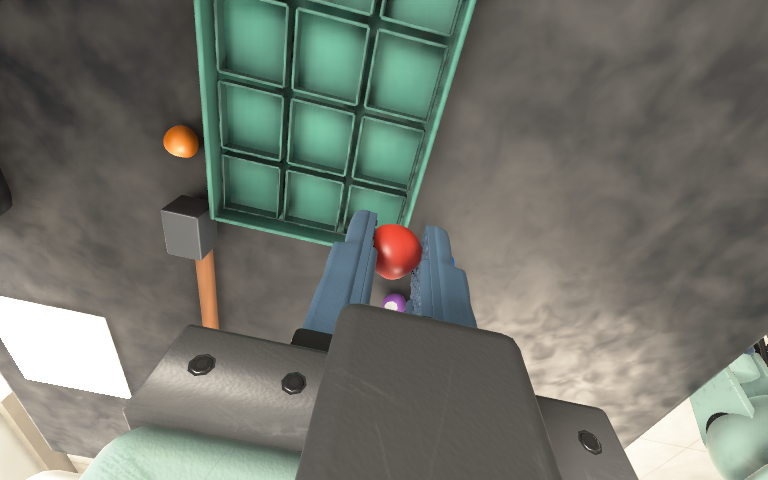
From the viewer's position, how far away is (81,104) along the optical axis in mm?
261

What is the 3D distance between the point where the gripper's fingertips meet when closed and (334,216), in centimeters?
14.4

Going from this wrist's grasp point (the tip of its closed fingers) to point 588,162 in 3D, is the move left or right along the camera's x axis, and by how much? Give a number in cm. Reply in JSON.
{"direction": "right", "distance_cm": 15.1}

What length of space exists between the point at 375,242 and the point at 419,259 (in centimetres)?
2.0

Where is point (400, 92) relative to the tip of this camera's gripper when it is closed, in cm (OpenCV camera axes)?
(0.6, -10.5, 7.6)

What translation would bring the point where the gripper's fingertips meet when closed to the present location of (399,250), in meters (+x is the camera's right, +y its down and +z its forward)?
(0.001, 0.003, -0.022)

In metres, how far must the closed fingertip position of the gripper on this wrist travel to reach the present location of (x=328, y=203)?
0.14

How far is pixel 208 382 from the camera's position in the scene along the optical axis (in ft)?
0.20

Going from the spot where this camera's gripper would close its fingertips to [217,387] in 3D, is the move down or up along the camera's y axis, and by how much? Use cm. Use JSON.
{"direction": "down", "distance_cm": 2.5}

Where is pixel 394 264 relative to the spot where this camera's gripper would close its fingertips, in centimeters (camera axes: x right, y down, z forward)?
(-0.1, 0.8, -2.2)

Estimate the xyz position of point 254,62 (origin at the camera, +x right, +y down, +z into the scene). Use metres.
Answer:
(-0.090, -0.123, 0.231)

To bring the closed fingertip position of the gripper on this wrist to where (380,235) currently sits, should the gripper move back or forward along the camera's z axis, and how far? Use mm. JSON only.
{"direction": "back", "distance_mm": 19}

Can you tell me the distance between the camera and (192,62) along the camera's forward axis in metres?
0.24

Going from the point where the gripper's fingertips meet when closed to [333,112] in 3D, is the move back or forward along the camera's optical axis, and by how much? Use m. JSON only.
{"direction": "forward", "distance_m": 0.087}

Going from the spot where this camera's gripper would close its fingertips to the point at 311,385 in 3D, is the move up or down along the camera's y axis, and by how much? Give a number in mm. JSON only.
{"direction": "down", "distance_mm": 27}

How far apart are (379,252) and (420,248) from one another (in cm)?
1.9

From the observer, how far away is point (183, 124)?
264 mm

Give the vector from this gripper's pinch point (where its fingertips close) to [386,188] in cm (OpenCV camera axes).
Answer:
(-0.3, -4.3, 11.1)

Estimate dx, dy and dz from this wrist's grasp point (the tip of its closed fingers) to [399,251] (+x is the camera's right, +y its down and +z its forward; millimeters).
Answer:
(1, 3, -22)

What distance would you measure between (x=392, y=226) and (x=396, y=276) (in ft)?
0.07
